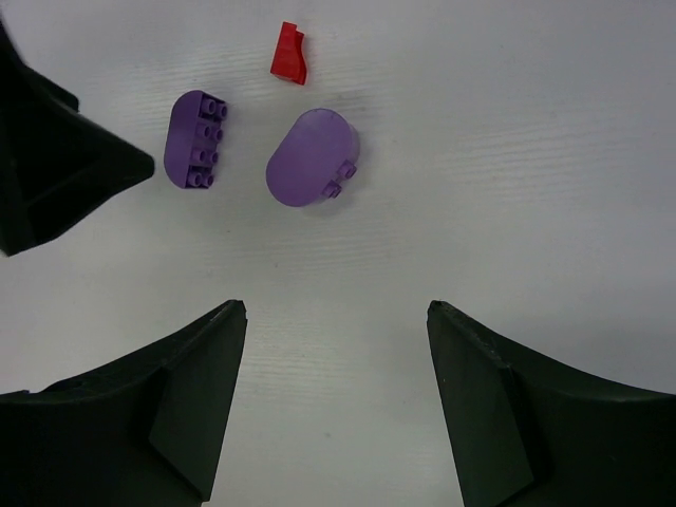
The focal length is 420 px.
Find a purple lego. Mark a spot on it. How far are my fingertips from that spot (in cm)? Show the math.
Where the fingertips would meet: pixel (334, 310), depth ≈ 14.9 cm
Purple lego: pixel (198, 113), depth ≈ 26.2 cm
Ahead = object depth - fingertip depth = 26.2 - 14.9 = 11.3 cm
Right of the fingertips ≈ -8.6 cm
Down from the fingertips ≈ -10.8 cm
Distance = √(ahead² + right² + down²) = √(11.3² + (-8.6)² + (-10.8)²) = 17.8 cm
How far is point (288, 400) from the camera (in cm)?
30.7
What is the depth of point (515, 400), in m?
0.074
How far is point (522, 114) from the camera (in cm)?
24.6
